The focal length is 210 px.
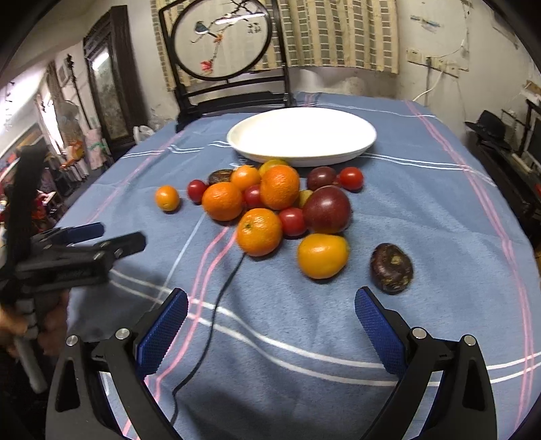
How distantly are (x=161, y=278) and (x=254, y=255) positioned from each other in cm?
10.1

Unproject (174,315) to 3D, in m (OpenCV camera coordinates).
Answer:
(-0.046, 0.045, 0.086)

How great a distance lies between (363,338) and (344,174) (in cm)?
18.2

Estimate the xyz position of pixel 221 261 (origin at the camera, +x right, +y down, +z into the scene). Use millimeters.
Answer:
(-46, 39, 191)

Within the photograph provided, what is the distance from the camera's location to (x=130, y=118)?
121.4cm

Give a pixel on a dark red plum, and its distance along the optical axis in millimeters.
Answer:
(326, 210), 152 millimeters

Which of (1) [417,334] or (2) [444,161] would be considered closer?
(1) [417,334]

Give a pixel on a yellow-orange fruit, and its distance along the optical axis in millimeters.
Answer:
(322, 255), 150 millimeters

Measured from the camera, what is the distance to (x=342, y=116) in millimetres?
377

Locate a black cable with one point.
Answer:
(217,305)

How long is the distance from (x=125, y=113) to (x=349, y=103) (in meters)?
1.61

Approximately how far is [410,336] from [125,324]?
22.4cm

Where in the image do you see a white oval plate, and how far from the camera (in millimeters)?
(301, 135), 369 millimeters

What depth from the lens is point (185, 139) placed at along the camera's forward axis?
0.47m

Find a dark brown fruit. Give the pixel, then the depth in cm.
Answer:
(391, 268), 14.0 cm

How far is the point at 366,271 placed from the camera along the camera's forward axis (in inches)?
6.35

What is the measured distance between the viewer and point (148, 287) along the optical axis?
0.589 ft

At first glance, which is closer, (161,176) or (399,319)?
(399,319)

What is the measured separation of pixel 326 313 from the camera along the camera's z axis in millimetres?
142

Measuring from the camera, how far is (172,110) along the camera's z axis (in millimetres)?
1358

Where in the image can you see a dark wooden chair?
[223, 67]

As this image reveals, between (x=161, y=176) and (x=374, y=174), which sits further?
(x=161, y=176)

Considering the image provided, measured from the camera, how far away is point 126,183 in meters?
0.36
